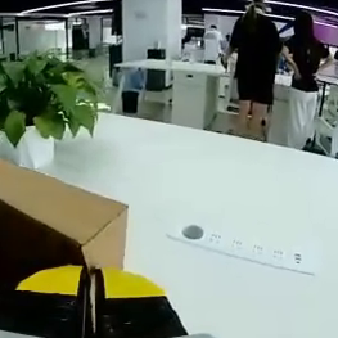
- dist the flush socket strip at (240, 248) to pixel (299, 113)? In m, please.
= 2.538
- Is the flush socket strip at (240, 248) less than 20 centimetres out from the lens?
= No.
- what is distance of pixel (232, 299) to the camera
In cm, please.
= 37.3
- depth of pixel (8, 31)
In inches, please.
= 184.9
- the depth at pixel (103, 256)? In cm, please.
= 12.1
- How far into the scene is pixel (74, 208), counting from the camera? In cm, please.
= 12.5
